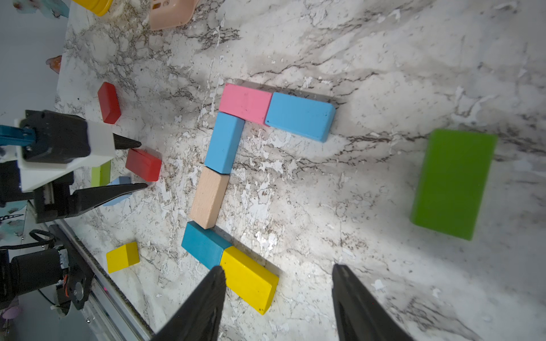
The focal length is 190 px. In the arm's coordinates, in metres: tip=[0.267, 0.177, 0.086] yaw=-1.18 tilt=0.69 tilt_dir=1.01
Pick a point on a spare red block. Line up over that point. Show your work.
Spare red block: pixel (143, 164)
Where the gripper would land: (315, 238)
Error right in the picture ≈ -0.236 m
Error up in the picture ≈ 0.068 m
Picture right, in the arm's axes = (cos(yaw), sin(yaw)) = (cos(-1.18), sin(-1.18)) = (0.381, -0.925)
Picture up, in the arm's axes = (-sin(yaw), cos(yaw)) = (0.925, 0.381)
Move = error right × picture right + error up × picture up = -0.236 × (0.381, -0.925) + 0.068 × (0.925, 0.381) = (-0.027, 0.244) m
New position = tip + move = (0.267, 0.177) + (-0.027, 0.244) = (0.240, 0.421) m
Distance to move = √((-0.027)² + 0.244²) = 0.245 m
Lined up before moving (within 0.02 m)? 0.245 ≥ 0.02, so no
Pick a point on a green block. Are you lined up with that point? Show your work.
Green block: pixel (453, 183)
Where the gripper would land: (315, 238)
Error right in the picture ≈ 0.091 m
Error up in the picture ≈ 0.046 m
Picture right, in the arm's axes = (cos(yaw), sin(yaw)) = (cos(-1.18), sin(-1.18)) = (0.381, -0.925)
Picture up, in the arm's axes = (-sin(yaw), cos(yaw)) = (0.925, 0.381)
Move = error right × picture right + error up × picture up = 0.091 × (0.381, -0.925) + 0.046 × (0.925, 0.381) = (0.077, -0.067) m
New position = tip + move = (0.267, 0.177) + (0.077, -0.067) = (0.344, 0.110) m
Distance to move = √(0.077² + (-0.067)²) = 0.102 m
Lined up (within 0.02 m)? 0.102 ≥ 0.02, so no
